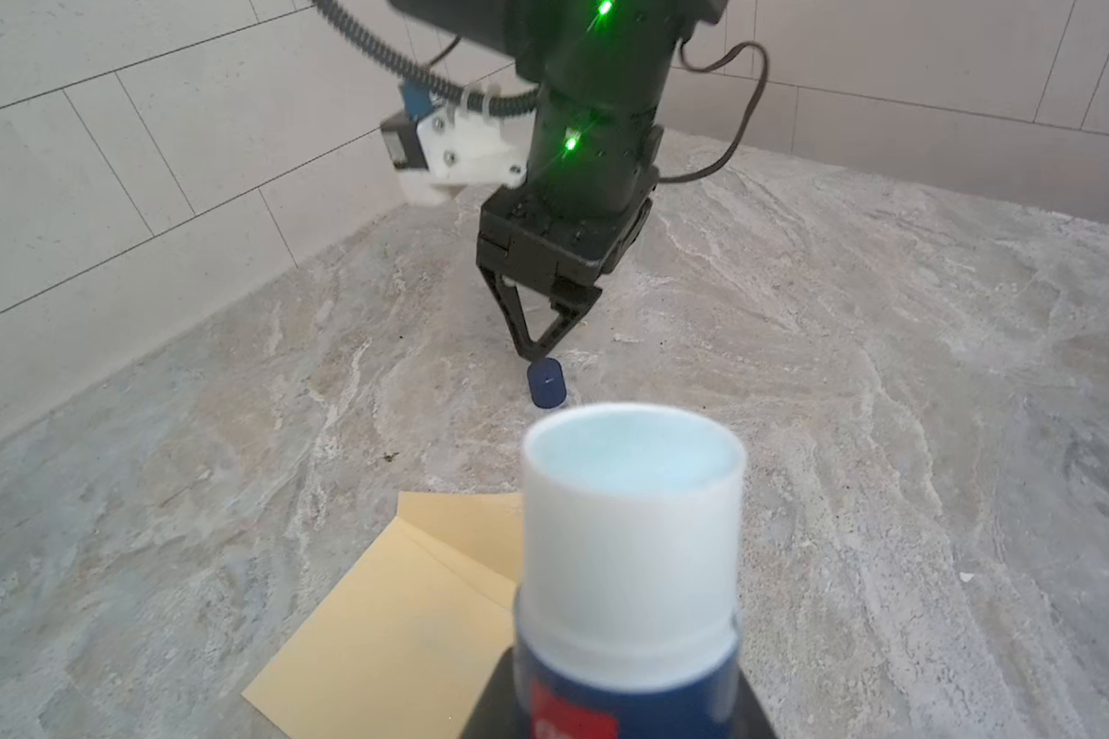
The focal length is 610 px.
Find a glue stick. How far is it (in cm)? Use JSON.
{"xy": [656, 597], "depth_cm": 5.6}
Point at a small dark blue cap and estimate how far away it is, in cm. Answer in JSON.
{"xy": [548, 389], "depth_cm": 42.6}
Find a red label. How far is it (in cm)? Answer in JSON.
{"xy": [572, 733], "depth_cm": 5.9}
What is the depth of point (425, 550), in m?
0.36
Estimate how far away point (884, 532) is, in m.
0.34
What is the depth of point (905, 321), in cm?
46.2
